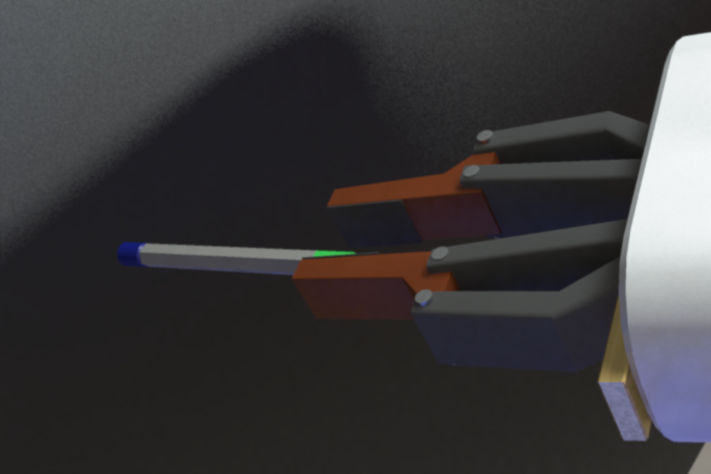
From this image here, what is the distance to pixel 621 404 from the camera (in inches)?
9.62

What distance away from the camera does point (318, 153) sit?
475 mm

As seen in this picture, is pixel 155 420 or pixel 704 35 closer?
pixel 704 35

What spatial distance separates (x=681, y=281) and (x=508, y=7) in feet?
0.975

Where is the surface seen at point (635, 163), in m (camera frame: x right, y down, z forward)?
(0.071, -0.019, 0.286)

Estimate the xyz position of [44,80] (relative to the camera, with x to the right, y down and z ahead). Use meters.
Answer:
(-0.097, -0.049, 0.354)

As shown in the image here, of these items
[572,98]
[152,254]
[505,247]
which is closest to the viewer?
[505,247]

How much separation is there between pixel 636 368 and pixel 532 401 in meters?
0.606

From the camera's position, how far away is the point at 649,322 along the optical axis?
0.768ft

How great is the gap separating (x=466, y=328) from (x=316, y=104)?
0.647ft

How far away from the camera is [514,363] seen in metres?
0.280

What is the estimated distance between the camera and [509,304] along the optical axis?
26.9cm

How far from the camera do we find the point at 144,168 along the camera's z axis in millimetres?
409

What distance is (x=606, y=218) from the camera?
0.297 meters

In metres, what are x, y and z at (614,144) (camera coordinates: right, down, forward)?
(0.069, -0.025, 0.303)

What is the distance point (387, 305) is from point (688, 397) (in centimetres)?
9.3

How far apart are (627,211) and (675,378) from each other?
0.066 metres

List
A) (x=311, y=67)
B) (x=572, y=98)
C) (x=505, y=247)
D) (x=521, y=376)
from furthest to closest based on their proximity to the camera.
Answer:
1. (x=521, y=376)
2. (x=572, y=98)
3. (x=311, y=67)
4. (x=505, y=247)

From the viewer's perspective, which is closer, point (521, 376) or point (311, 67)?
point (311, 67)

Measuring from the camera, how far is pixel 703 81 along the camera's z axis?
26.9 cm

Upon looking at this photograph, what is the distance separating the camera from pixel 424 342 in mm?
652

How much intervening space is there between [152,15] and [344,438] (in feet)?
1.138

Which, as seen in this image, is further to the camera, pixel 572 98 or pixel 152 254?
pixel 572 98
